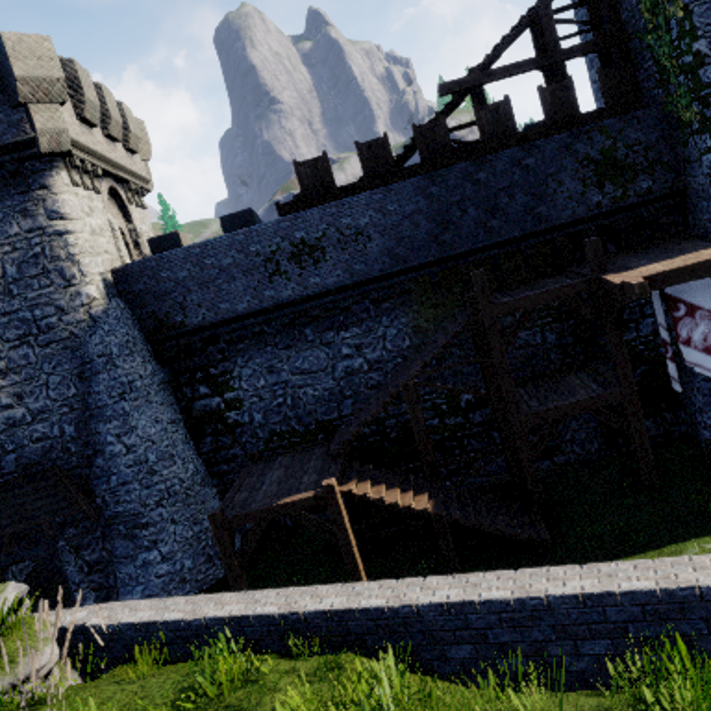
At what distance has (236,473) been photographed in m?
20.7

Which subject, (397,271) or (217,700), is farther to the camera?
(397,271)

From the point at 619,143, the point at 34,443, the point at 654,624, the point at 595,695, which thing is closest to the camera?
the point at 595,695

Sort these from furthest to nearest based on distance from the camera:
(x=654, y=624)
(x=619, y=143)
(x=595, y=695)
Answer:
(x=619, y=143), (x=654, y=624), (x=595, y=695)

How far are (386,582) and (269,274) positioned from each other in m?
12.6

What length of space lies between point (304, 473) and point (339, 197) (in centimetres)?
872

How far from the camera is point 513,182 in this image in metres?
17.5

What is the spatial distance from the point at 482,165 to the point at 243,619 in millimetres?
14203

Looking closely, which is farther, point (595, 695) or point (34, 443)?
point (34, 443)

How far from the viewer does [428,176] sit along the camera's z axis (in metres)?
17.7

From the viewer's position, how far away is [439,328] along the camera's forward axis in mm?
19129

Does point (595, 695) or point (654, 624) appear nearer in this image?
point (595, 695)

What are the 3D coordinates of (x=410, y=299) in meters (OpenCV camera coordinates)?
(1.79, -1.89, 18.86)

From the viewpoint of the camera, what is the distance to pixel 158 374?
18792 mm

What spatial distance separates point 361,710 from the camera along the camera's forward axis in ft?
17.0

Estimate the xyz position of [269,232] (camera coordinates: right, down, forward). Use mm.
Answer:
(-2661, -3932, 18381)

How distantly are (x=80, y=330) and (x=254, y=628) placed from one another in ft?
41.4

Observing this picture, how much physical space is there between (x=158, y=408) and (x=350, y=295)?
6788 millimetres

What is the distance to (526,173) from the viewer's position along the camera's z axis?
17431 millimetres

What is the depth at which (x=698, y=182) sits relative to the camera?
52.9 feet

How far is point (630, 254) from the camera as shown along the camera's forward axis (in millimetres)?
16892

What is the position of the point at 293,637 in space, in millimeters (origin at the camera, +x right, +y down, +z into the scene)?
(-768, 3540, 7860)

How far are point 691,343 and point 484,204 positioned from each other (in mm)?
7113
